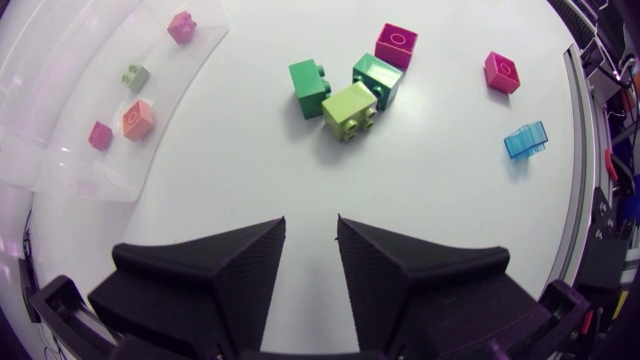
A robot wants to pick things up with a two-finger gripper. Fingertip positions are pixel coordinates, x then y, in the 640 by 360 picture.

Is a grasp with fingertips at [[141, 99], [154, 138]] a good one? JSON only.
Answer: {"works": true}

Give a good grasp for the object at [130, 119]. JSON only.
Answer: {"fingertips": [[125, 140], [160, 103]]}

